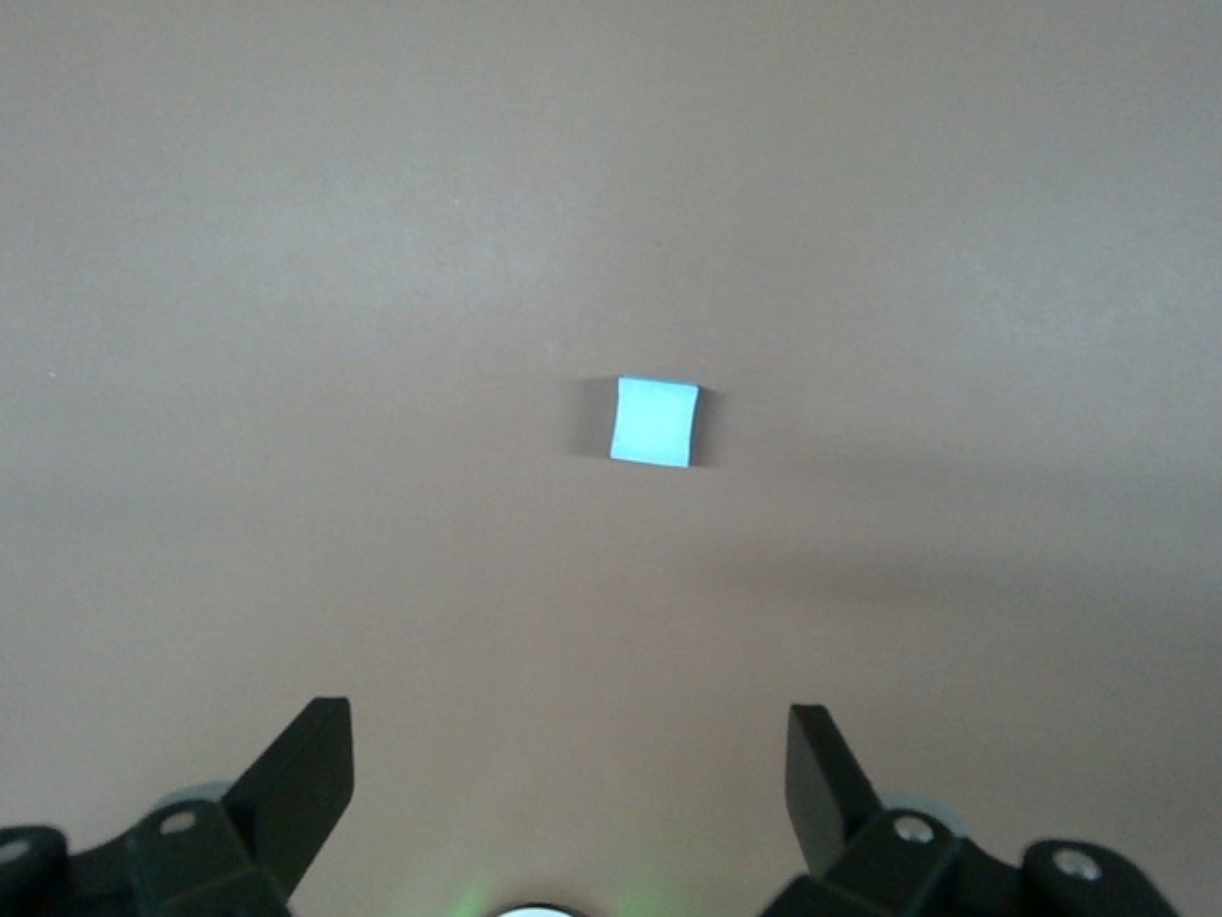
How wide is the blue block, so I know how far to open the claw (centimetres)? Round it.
Around 6 cm

